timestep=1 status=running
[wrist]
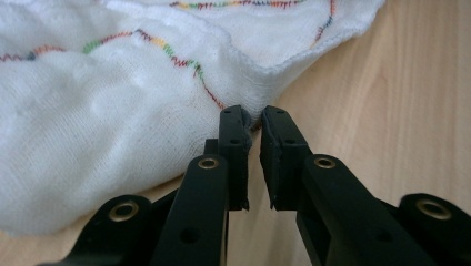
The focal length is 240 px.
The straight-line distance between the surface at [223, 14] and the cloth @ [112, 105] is nine centimetres.
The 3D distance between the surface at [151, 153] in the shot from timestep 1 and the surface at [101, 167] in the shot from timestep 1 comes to two centimetres.
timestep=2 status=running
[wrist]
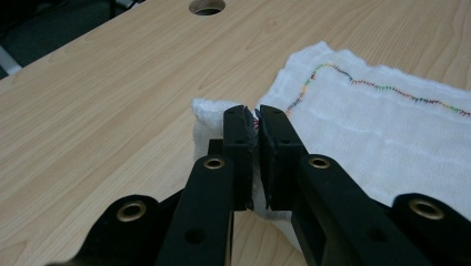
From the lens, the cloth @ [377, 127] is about nineteen centimetres away.
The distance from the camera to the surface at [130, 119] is twenty-two centimetres.
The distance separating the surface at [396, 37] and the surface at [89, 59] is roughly thirty-five centimetres.
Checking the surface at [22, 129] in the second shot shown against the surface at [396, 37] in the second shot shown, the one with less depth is the surface at [22, 129] in the second shot shown.
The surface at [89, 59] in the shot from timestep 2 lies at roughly twenty-seven centimetres from the camera.
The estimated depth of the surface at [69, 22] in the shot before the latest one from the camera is fifteen centimetres.
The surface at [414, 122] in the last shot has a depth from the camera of twenty centimetres.
